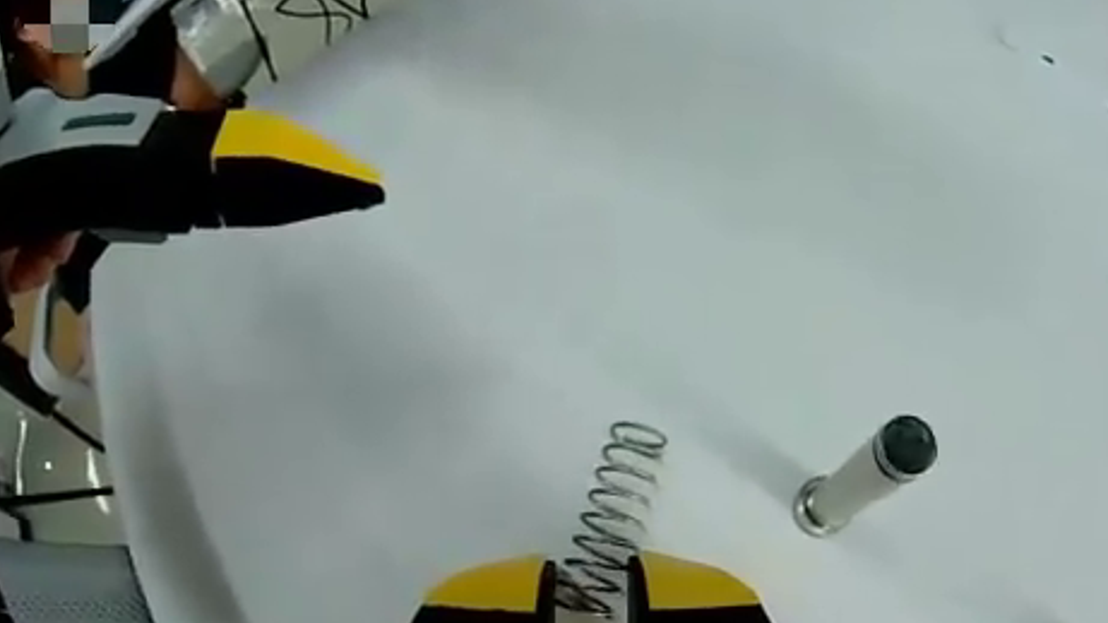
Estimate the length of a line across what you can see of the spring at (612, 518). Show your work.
Physical span ≈ 1.6 cm
Opposite edges: (587, 510), (644, 530)
Span in the image = √((644 - 587)² + (530 - 510)²) = 60 px
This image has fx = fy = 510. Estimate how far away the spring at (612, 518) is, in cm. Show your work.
Depth = focal length · physical span / span in the image = 510 · 1.6 / 60 = 13.6 cm
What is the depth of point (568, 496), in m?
0.135
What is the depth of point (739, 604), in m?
0.080
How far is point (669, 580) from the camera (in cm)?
9.1
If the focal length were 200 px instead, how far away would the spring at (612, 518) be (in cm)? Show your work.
Depth = focal length · physical span / span in the image = 200 · 1.6 / 60 = 5.3 cm
